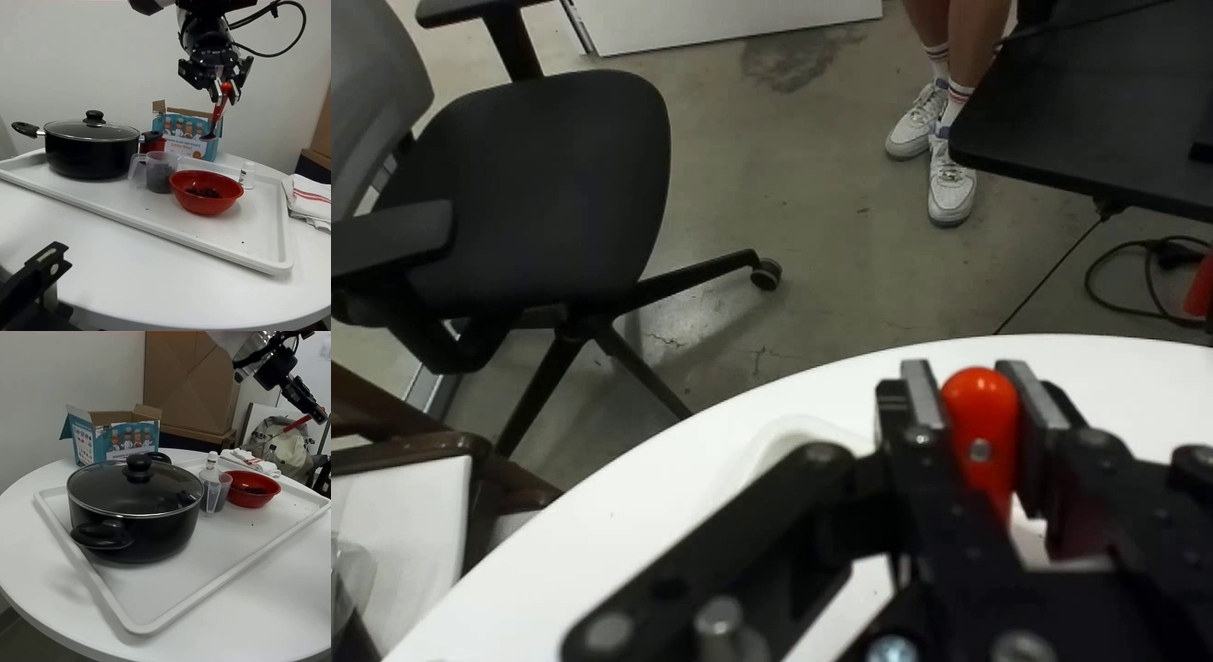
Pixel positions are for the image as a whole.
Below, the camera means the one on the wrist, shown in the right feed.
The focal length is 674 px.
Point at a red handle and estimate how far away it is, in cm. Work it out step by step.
Pixel: (981, 427)
Opposite edges: (973, 367), (1009, 516)
Apparent span = √((1009 - 973)² + (516 - 367)²) = 153 px
Actual span ≈ 3.4 cm
Distance = focal length · actual span / apparent span = 674 · 3.4 / 153 = 15.0 cm
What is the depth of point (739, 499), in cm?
10.9
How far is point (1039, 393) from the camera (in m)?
0.15
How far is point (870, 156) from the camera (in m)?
1.70
